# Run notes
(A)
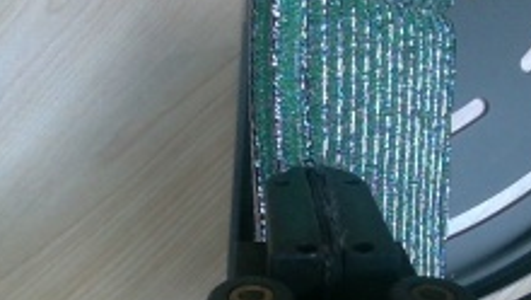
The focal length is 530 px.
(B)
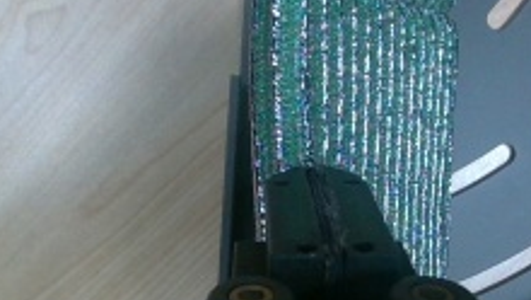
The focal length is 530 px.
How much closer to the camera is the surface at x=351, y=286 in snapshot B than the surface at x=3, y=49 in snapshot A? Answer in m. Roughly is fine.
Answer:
0.13 metres
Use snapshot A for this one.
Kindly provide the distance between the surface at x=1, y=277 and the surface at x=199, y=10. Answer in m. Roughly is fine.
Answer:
0.14 metres
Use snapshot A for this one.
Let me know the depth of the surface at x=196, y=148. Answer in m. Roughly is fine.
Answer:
0.22 metres
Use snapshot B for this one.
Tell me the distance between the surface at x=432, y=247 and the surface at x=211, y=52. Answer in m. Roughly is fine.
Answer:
0.10 metres
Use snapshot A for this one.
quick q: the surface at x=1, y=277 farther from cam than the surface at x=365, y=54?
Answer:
Yes
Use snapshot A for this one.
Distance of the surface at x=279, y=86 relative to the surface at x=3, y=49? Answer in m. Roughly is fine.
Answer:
0.14 metres
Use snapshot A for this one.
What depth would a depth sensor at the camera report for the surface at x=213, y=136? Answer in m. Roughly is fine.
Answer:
0.22 metres
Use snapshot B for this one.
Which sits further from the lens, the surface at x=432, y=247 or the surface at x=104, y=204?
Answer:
The surface at x=104, y=204
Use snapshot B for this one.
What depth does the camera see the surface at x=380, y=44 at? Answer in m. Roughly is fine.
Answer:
0.15 metres
